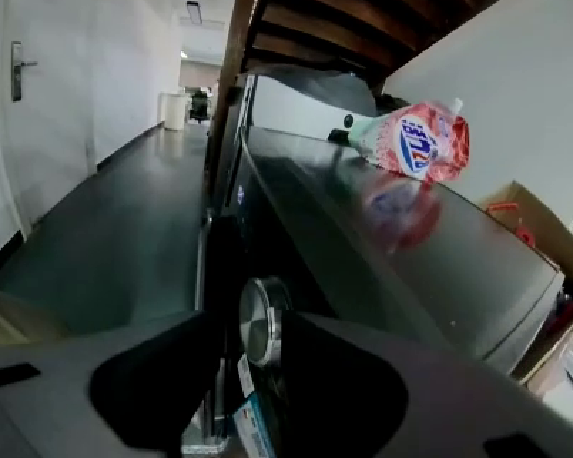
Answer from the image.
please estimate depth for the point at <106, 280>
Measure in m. 0.859 metres
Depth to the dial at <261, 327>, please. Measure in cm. 14.3 centimetres
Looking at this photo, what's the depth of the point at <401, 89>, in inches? 60.9 inches
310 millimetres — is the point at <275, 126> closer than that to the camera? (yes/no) no
